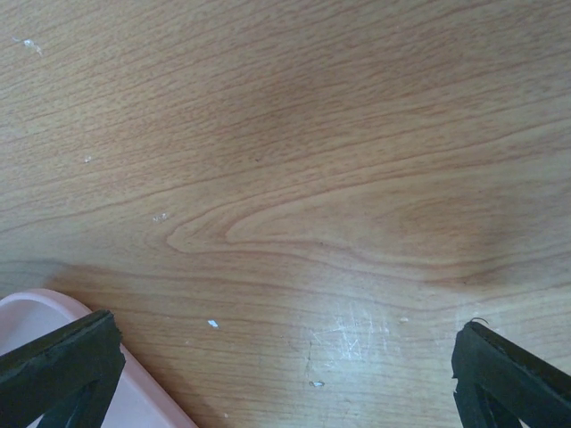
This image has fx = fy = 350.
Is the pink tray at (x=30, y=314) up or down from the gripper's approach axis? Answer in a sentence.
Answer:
It's down.
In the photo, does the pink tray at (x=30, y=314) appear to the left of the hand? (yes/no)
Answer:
Yes
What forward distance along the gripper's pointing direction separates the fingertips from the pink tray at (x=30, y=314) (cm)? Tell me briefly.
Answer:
About 5.3 cm.
